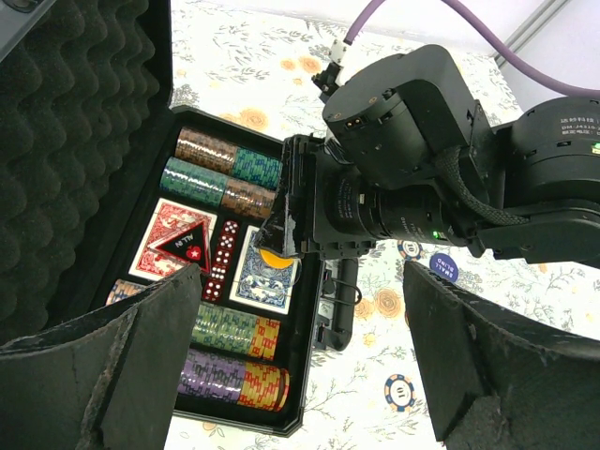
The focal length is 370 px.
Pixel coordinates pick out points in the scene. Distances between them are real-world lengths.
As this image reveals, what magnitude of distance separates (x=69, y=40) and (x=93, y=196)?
0.13 meters

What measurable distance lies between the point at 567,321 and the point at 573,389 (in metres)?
0.66

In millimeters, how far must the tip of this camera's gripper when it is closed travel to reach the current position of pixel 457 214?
116

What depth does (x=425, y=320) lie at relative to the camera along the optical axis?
0.12 metres

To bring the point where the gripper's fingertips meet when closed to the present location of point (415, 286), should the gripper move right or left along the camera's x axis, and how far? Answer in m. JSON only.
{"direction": "right", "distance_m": 0.042}

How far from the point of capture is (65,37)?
0.22 meters

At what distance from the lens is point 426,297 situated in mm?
121

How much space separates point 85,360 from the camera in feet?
0.23

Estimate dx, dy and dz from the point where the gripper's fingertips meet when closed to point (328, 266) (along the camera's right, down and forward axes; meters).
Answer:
(0.031, 0.032, 0.316)

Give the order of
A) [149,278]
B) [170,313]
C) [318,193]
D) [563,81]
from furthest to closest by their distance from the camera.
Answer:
[563,81] > [149,278] > [318,193] > [170,313]

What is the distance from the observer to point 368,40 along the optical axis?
71.2 centimetres

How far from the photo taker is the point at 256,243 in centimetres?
36.6

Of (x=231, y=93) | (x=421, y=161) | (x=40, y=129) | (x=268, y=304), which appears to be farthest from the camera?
(x=231, y=93)

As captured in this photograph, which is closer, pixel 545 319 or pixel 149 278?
pixel 149 278

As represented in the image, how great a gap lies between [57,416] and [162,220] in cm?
34.6

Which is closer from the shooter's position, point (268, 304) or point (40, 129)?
point (40, 129)

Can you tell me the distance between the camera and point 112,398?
0.265ft

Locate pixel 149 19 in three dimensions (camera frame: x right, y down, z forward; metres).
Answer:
(-0.143, -0.190, 0.333)

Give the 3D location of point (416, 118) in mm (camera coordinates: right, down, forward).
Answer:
(56, -55, 186)

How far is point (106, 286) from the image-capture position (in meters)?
0.33

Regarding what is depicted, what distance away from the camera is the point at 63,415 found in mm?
65

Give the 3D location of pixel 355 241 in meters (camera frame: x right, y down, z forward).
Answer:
(0.043, 0.013, 0.314)

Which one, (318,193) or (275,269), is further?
(275,269)

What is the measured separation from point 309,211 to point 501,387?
0.22 m

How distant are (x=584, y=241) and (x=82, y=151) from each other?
0.33 m

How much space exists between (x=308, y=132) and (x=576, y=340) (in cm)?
51.0

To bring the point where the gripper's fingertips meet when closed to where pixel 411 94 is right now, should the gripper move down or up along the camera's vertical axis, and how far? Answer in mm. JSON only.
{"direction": "up", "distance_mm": 83}
